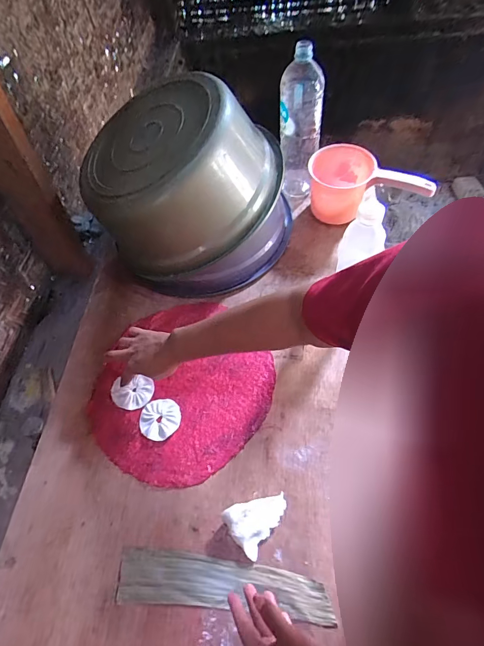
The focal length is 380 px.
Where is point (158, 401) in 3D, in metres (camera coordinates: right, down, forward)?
(-0.153, 0.144, 0.691)

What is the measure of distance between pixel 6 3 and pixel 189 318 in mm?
710

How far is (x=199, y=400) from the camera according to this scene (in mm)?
685

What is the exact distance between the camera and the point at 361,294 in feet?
1.18

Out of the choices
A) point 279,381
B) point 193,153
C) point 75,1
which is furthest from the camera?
point 75,1

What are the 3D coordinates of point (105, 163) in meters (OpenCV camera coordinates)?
(-0.254, -0.297, 0.701)

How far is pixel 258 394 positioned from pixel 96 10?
119.3 centimetres

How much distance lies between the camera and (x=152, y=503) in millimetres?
596

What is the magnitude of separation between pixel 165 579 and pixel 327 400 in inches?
14.62

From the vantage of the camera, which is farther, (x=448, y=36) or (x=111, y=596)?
(x=448, y=36)

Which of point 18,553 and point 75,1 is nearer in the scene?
point 18,553

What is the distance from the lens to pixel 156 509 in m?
0.59

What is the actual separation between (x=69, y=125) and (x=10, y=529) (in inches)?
37.47

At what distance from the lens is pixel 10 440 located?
2.456 ft

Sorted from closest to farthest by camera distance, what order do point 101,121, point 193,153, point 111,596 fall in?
point 111,596, point 193,153, point 101,121

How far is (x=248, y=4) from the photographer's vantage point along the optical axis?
1.63m

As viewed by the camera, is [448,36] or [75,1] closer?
[75,1]

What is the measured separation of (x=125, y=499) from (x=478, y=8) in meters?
2.24

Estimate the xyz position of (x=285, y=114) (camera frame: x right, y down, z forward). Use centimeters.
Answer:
(9.0, -42.8, 77.2)

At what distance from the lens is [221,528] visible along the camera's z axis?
56.7cm

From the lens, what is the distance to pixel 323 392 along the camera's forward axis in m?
0.67

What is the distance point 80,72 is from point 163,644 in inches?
50.58

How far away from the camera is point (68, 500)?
0.61 m
